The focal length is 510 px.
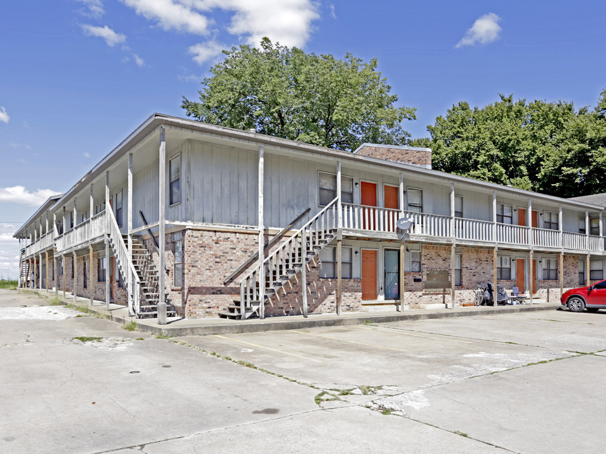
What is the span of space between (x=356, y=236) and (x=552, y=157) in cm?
2889

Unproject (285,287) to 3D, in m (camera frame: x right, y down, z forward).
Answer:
(-0.60, 2.01, 16.99)

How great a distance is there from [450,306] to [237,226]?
11022 millimetres

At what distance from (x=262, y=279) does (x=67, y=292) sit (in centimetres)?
2234

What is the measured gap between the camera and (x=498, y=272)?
2566 cm

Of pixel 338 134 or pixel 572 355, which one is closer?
pixel 572 355

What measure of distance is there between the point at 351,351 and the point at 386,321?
648cm

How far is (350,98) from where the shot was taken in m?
39.3

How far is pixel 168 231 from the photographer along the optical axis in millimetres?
16518

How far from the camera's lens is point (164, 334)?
12.4 meters

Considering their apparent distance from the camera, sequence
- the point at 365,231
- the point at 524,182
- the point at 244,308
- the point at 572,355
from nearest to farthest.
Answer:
1. the point at 572,355
2. the point at 244,308
3. the point at 365,231
4. the point at 524,182

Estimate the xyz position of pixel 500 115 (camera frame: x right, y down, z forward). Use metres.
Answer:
(17.53, -9.86, 44.96)

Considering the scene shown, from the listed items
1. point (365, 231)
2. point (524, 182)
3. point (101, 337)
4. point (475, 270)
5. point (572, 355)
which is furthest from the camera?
point (524, 182)

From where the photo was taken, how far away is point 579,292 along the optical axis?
73.3ft

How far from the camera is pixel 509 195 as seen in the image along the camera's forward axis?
2508cm

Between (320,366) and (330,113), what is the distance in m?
32.4

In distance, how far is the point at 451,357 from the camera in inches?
392

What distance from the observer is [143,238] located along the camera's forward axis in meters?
19.3

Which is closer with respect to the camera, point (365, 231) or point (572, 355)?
point (572, 355)

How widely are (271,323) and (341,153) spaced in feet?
21.7

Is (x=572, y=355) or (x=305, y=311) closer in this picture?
(x=572, y=355)

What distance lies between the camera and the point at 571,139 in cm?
4018

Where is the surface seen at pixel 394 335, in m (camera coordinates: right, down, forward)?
(2.46, 2.90, 13.63)
